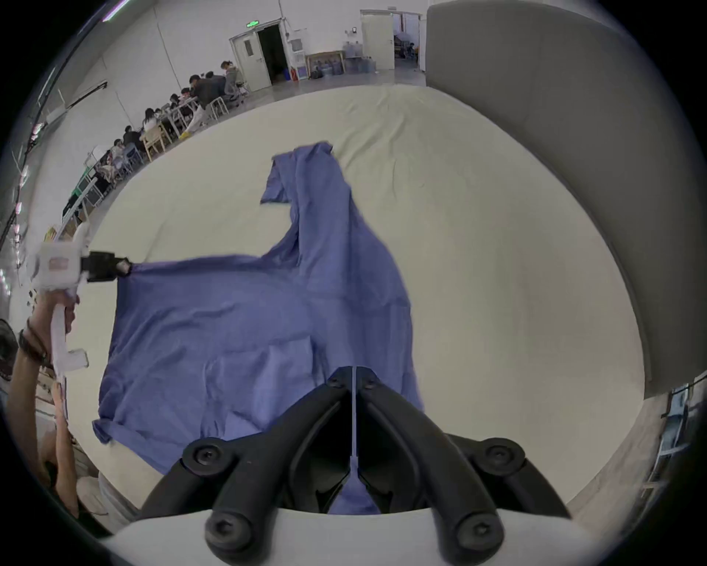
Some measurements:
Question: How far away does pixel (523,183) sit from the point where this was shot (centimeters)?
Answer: Around 30.1 cm.

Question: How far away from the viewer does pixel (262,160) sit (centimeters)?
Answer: The camera is 38.8 cm from pixel (262,160).

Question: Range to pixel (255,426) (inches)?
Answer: Roughly 6.4 in.

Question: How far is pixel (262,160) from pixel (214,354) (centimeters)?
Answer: About 40.5 cm, straight-line.

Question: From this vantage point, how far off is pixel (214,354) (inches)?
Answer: It's roughly 7.9 in from the lens.

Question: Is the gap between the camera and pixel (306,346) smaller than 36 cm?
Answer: Yes.

